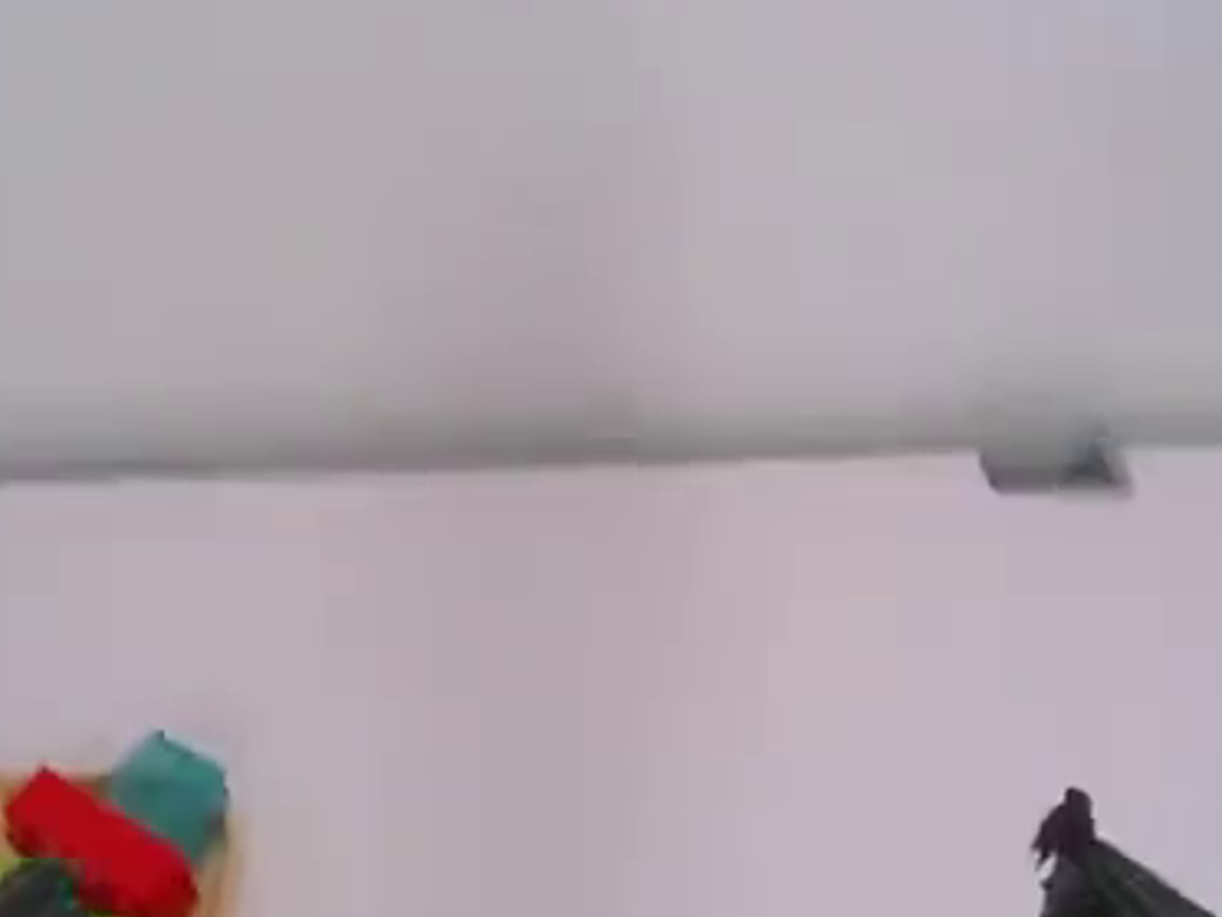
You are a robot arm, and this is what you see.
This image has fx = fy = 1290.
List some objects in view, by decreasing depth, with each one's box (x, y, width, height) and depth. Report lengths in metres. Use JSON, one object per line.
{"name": "gray plastic part", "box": [979, 437, 151, 59], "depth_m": 0.609}
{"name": "teal block", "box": [102, 733, 125, 135], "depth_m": 0.428}

